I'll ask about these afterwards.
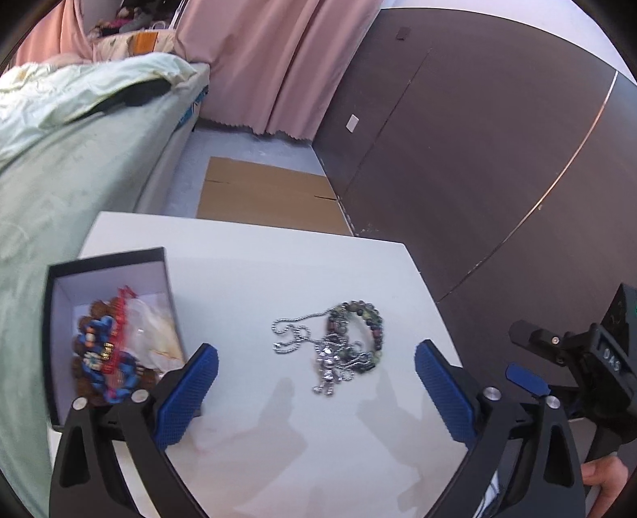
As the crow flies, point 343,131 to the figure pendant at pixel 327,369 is 55.0 inches.
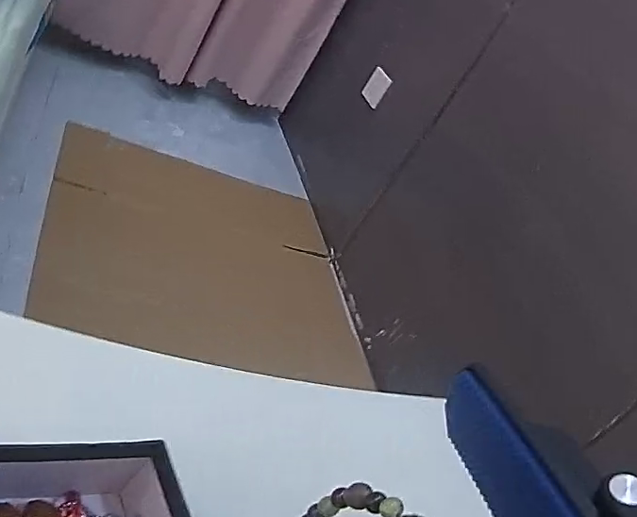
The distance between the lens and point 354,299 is 52.8 inches.
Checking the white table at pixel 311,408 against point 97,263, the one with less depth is the white table at pixel 311,408.
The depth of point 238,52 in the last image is 65.7 inches.
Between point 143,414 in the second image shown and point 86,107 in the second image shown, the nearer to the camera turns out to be point 143,414 in the second image shown.
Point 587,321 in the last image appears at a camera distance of 32.2 inches.
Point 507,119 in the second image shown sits 41.5 inches from the camera.
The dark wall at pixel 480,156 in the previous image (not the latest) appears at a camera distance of 22.9 inches.
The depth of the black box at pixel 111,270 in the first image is 5.5 inches.
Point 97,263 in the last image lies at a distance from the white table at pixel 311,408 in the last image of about 29.2 inches.
